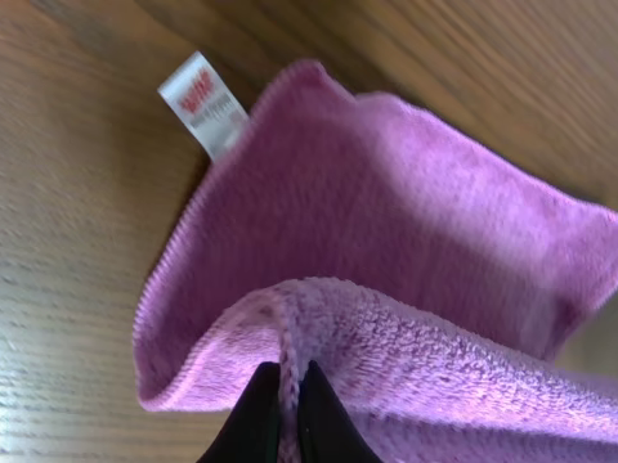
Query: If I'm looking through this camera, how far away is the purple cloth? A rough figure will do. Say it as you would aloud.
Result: nineteen centimetres
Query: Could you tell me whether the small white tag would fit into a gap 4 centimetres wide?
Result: yes
